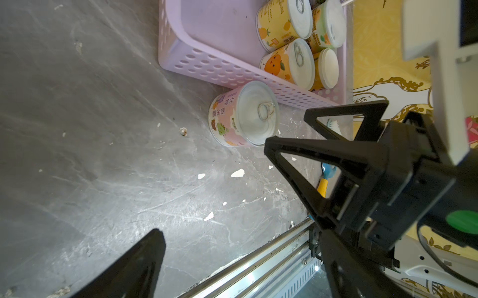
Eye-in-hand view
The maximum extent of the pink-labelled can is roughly 94 mm.
